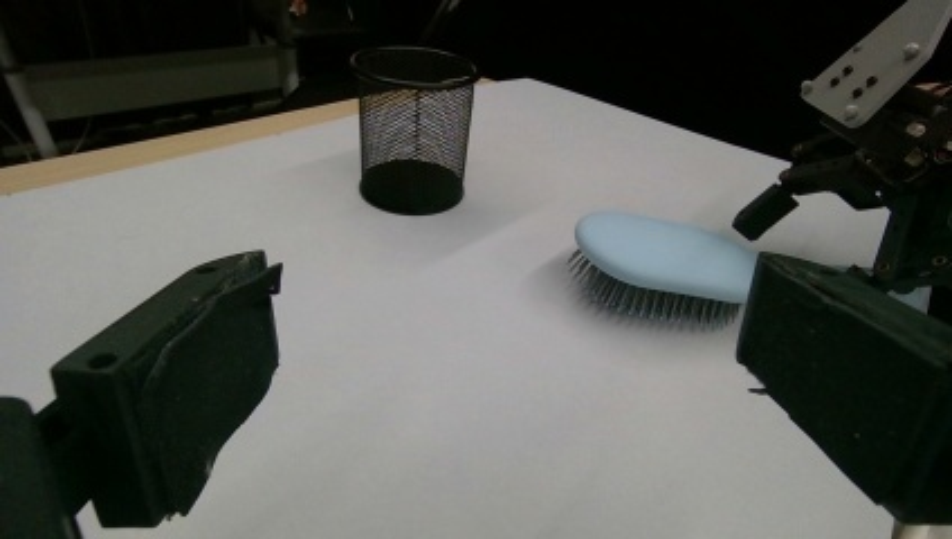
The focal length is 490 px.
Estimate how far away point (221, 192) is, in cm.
36.3
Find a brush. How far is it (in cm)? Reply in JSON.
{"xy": [658, 270], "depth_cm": 28.3}
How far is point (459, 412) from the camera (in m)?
0.227
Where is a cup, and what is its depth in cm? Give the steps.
Pixel: (427, 162)
Opposite edges: (414, 48), (414, 214)
Size in the image = 214 - 48 = 166 px
Actual size ~ 12.6 cm
Distance from the camera = focal length * actual size / size in the image = 490 * 12.6 / 166 = 37.2 cm
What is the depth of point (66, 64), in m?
1.300
